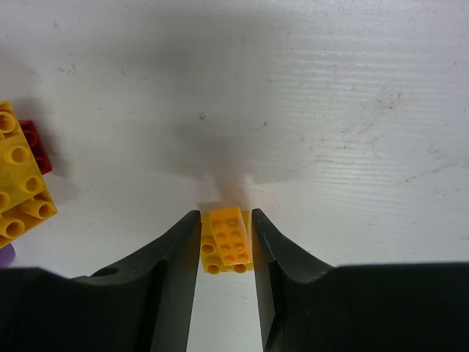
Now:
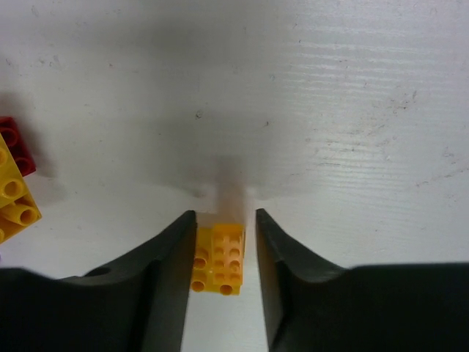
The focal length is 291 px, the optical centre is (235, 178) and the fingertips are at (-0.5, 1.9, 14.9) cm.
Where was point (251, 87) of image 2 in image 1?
[250, 90]
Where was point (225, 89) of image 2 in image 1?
[226, 92]
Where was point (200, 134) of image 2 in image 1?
[204, 134]
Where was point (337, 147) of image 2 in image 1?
[330, 144]
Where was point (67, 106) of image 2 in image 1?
[82, 110]
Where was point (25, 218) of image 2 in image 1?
[43, 212]
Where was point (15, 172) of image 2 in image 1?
[35, 169]
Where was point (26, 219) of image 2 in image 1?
[44, 213]
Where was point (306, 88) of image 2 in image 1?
[300, 90]
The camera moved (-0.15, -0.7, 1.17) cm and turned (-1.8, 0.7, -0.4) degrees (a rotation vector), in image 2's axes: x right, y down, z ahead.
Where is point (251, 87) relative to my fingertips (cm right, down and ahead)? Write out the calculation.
Same point in image 1: (250, 90)
Lens distortion: small
With the camera's turn undone = (250, 90) rotated by (1.8, -0.7, 0.4) degrees = (247, 80)
Parallax in y = 80 - 87 = -7 px, too small to triangulate
Depth by eye ≈ 13.1 cm
Right of the camera = (x - centre x) × depth / focal length = (251 - 235) × 13.1 / 291 = 0.7 cm
Down from the camera = (y - centre y) × depth / focal length = (87 - 178) × 13.1 / 291 = -4.1 cm
Offset = (right, down, depth) - fingertips = (0.7, -4.1, 13.1) - (-0.5, 1.9, 14.9) = (1.2, -6.0, -1.8) cm
Between the fingers? no
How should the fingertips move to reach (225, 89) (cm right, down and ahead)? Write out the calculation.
Same point in image 1: (226, 92)
Lens distortion: small
With the camera's turn undone = (226, 92) rotated by (1.8, -0.7, 0.4) degrees = (223, 82)
Parallax in y = 82 - 89 = -7 px, too small to triangulate
Depth by eye ≈ 13.2 cm
Right of the camera = (x - centre x) × depth / focal length = (225 - 235) × 13.2 / 291 = -0.5 cm
Down from the camera = (y - centre y) × depth / focal length = (89 - 178) × 13.2 / 291 = -4.0 cm
Offset = (right, down, depth) - fingertips = (-0.5, -4.0, 13.2) - (-0.5, 1.9, 14.9) = (0.0, -5.9, -1.7) cm
Between the fingers? no
